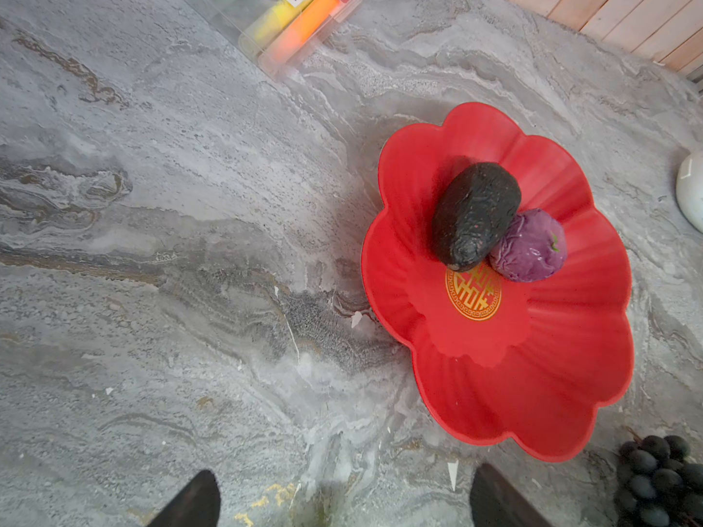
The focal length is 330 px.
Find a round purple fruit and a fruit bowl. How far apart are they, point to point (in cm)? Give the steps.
Round purple fruit: at (528, 246), depth ≈ 24.9 cm
Fruit bowl: at (517, 417), depth ≈ 23.7 cm
Gap in the image plane ≈ 12.0 cm
Depth gap = 24.9 - 23.7 = 1.2 cm
Distance = √(gap in the image plane² + depth gap²) = √(12.0² + 1.2²) = 12.1 cm
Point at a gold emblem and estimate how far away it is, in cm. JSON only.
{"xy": [473, 296], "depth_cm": 28.0}
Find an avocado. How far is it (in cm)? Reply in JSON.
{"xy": [476, 221], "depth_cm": 23.3}
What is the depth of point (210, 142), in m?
0.233
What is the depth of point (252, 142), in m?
0.244
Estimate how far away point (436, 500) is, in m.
0.236
